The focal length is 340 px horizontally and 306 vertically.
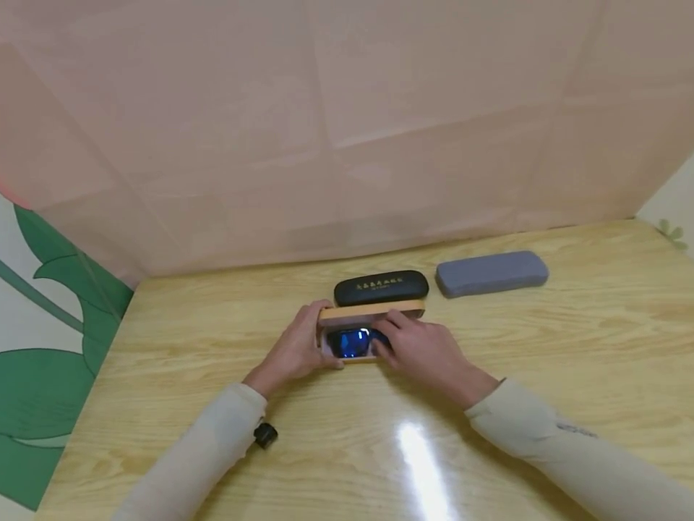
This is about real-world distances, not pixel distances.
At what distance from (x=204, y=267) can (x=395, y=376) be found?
1.493 ft

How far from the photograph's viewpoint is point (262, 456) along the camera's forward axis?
18.04 inches

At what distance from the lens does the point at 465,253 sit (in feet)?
2.272

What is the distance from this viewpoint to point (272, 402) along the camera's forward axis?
514 mm

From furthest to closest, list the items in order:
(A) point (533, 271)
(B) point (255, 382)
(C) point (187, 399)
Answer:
1. (A) point (533, 271)
2. (C) point (187, 399)
3. (B) point (255, 382)

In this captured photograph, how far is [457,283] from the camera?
0.594 meters

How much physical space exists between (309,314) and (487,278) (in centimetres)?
29.7

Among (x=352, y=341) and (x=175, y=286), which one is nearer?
(x=352, y=341)

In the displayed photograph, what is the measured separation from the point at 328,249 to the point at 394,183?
0.628 feet

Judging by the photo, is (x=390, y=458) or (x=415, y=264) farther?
(x=415, y=264)

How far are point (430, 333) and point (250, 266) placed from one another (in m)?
0.409

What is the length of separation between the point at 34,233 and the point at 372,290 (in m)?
0.561

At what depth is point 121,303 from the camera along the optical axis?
655 millimetres

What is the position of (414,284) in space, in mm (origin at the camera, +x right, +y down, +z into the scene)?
(111, 46, 610)

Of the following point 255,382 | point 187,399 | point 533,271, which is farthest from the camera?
point 533,271

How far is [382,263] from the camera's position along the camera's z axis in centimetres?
69.8

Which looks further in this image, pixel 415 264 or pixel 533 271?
pixel 415 264

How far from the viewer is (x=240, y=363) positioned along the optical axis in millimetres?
559

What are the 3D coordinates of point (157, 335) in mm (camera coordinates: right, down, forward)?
(-361, 161, 608)

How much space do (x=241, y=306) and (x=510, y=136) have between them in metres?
0.537

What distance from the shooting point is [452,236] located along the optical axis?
2.308ft

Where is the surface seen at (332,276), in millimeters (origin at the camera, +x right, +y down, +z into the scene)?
(-30, 35, 680)

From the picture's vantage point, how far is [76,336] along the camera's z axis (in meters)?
0.512
